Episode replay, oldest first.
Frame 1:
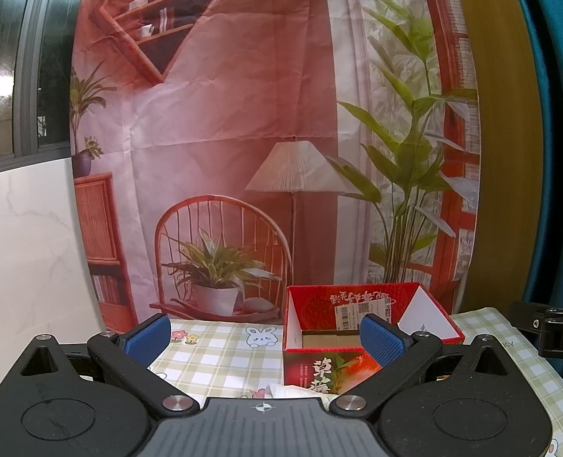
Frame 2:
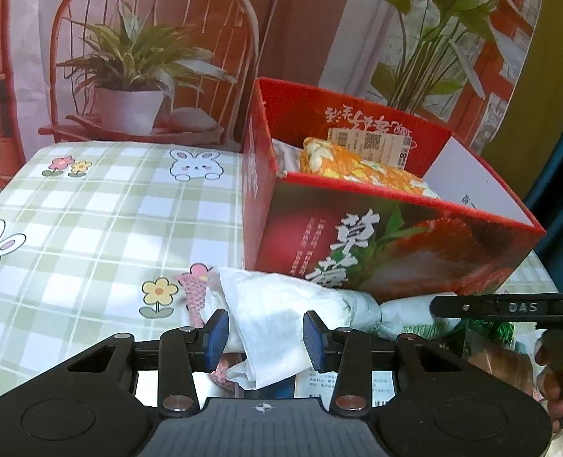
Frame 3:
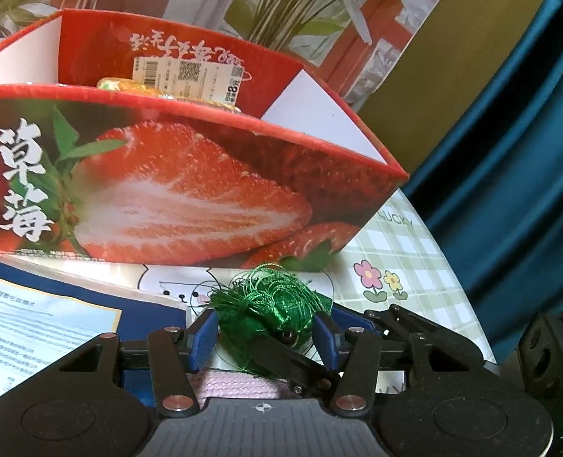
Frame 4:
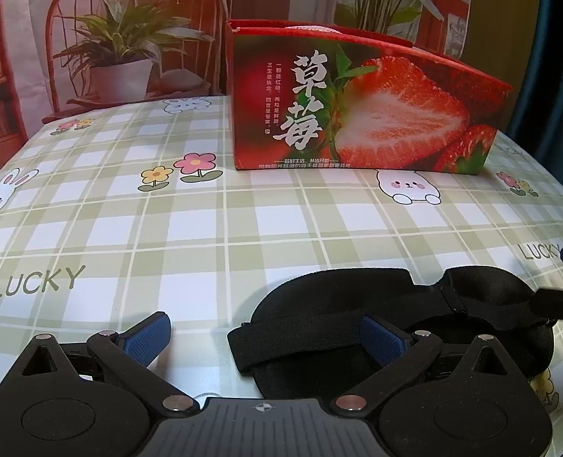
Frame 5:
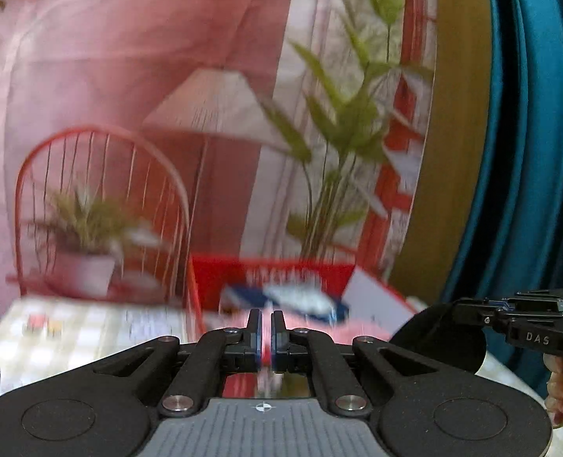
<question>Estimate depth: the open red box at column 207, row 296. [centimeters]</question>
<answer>45.2 cm</answer>
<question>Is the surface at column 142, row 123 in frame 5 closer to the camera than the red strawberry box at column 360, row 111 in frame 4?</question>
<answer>No</answer>
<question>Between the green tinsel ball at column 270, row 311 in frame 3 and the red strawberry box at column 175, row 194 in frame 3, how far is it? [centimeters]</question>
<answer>8.3 cm</answer>
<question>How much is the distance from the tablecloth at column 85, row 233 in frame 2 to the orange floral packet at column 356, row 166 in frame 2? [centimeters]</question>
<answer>29.9 cm</answer>
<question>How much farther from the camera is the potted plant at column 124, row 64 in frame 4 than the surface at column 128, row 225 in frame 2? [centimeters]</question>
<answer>17.2 cm</answer>
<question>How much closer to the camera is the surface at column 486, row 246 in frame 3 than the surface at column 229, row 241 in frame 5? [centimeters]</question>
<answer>15.5 cm</answer>
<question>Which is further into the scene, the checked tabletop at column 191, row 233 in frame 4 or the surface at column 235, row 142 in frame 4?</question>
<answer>The surface at column 235, row 142 in frame 4</answer>
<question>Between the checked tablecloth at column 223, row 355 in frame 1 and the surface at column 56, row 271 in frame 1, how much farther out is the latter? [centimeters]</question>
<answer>28.8 cm</answer>
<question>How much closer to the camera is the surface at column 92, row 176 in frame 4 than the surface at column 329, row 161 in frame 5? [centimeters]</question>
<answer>35.3 cm</answer>
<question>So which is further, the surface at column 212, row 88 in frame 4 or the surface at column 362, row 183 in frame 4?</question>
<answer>The surface at column 212, row 88 in frame 4</answer>
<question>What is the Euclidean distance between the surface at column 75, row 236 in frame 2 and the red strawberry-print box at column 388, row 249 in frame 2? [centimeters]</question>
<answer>28.9 cm</answer>
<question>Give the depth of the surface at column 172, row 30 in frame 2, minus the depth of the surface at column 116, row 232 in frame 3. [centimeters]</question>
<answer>20.0 cm</answer>
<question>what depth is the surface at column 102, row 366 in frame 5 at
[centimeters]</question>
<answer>6.7 cm</answer>
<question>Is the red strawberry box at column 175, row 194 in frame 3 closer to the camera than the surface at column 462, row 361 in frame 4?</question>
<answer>No</answer>
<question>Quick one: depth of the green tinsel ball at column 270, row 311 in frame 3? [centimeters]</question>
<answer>15.6 cm</answer>
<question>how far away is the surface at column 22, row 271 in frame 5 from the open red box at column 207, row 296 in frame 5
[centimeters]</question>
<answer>49.1 cm</answer>
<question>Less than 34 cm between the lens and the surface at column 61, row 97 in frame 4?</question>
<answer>No</answer>
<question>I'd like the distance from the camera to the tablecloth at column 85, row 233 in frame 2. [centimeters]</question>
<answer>25.1 cm</answer>
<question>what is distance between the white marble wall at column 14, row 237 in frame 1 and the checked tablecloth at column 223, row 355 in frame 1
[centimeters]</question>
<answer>86.9 cm</answer>
